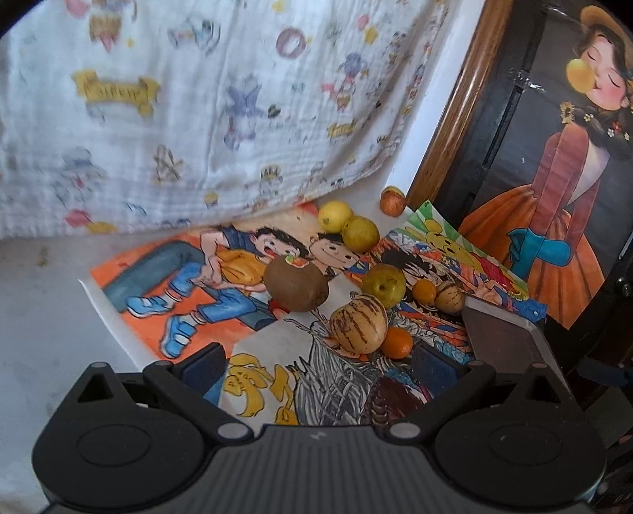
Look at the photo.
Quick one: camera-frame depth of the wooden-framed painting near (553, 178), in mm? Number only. 679
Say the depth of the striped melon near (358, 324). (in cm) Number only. 24.0
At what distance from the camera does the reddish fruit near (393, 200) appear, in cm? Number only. 66.2
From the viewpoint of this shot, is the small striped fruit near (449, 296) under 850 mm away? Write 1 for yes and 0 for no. 1
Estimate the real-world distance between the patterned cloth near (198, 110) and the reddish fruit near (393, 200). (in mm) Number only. 539
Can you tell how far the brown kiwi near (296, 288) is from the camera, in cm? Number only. 25.9
